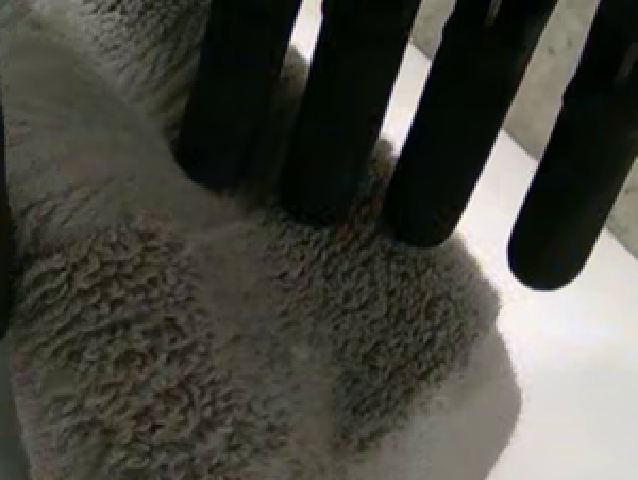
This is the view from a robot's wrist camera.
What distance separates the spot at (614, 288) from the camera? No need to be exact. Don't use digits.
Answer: Four hundred twenty-one millimetres.
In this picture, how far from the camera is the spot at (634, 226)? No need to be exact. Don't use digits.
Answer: Five hundred thirty-two millimetres.
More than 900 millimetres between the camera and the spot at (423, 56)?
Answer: No.
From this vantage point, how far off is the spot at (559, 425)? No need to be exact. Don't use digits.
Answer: Two hundred forty-two millimetres.
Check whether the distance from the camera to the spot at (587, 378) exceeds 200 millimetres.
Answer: Yes.
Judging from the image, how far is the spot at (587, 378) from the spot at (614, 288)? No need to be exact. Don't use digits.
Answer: One hundred forty-seven millimetres.
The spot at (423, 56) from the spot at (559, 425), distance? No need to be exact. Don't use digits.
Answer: Three hundred seventy-one millimetres.
